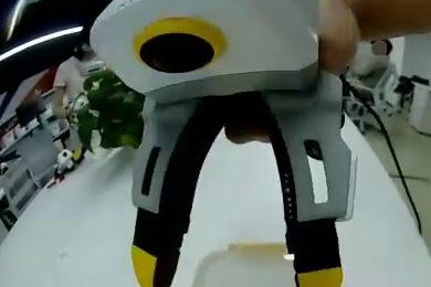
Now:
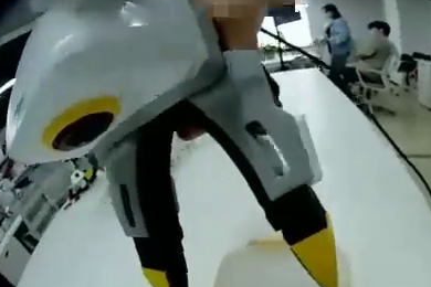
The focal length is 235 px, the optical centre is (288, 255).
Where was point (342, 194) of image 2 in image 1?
hidden
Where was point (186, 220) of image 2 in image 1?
hidden
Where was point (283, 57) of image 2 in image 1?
hidden
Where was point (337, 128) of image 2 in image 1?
hidden
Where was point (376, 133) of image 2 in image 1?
[369, 150]
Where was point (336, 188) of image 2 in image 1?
hidden
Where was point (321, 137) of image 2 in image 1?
hidden
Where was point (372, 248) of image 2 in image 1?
[360, 263]
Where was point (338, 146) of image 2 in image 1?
hidden
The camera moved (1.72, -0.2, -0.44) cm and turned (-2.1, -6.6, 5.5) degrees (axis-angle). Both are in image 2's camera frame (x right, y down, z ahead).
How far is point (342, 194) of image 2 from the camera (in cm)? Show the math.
Same point in image 1: hidden, so can't triangulate
Depth by eye ≈ 33.4 cm
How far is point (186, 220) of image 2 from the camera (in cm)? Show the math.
Same point in image 1: hidden, so can't triangulate
Depth by eye ≈ 35.7 cm
